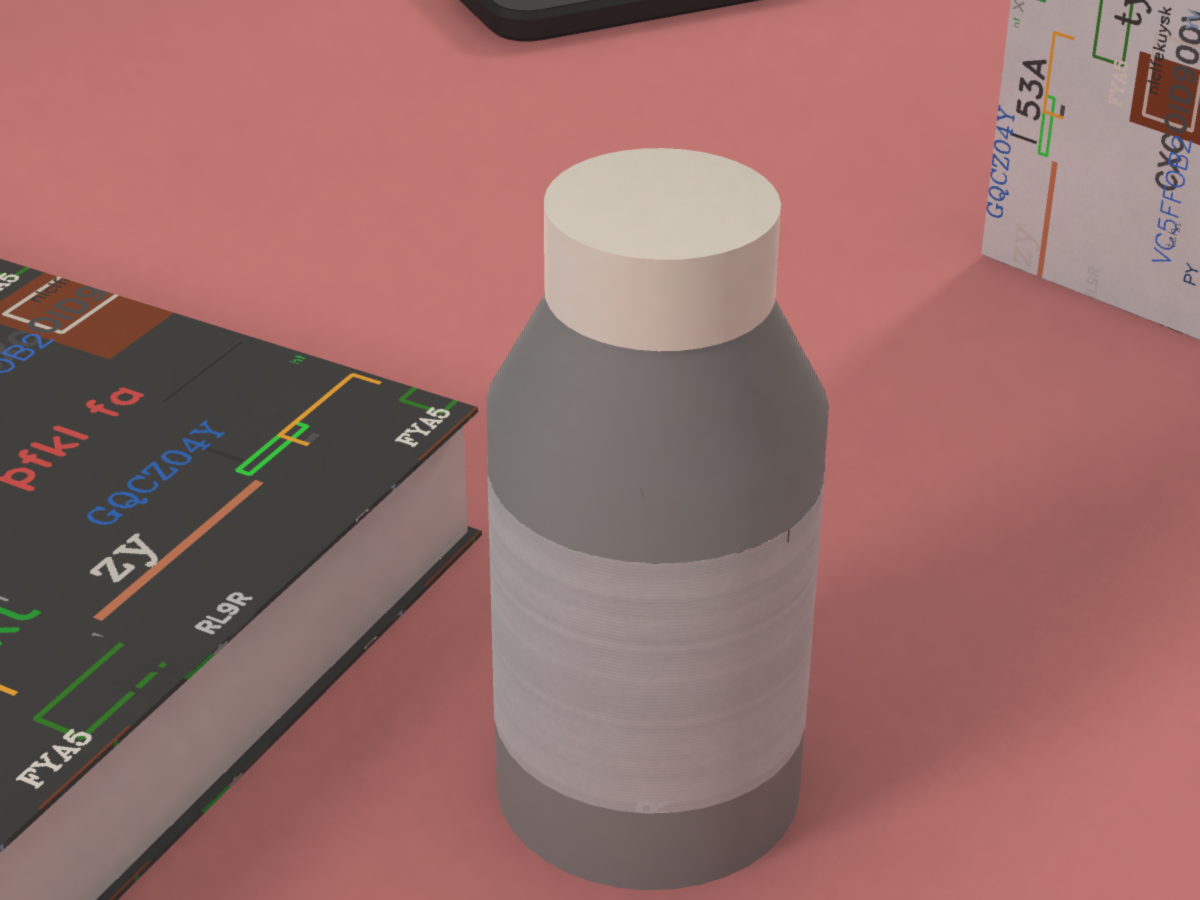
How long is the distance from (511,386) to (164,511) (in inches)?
3.24

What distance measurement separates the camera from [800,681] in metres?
0.31

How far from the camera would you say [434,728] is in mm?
347

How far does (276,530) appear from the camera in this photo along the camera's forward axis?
1.132ft

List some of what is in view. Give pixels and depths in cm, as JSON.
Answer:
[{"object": "bottle", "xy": [654, 529], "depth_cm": 28.3}]

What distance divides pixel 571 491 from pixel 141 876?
0.300 ft

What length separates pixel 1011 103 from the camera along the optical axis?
0.45m

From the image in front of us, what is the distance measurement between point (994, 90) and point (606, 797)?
28.3 cm

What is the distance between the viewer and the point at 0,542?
0.34 metres

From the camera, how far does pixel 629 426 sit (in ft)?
0.92

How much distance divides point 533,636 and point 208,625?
0.05 metres

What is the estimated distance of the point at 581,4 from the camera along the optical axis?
1.845 ft

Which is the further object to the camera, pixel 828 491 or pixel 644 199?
pixel 828 491

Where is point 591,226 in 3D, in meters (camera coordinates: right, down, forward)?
(-0.001, -0.028, 0.277)

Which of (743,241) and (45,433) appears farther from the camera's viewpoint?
(45,433)

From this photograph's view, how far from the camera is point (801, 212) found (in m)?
0.49

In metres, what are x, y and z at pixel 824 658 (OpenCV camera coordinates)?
(0.036, 0.034, 0.362)

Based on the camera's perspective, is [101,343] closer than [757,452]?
No
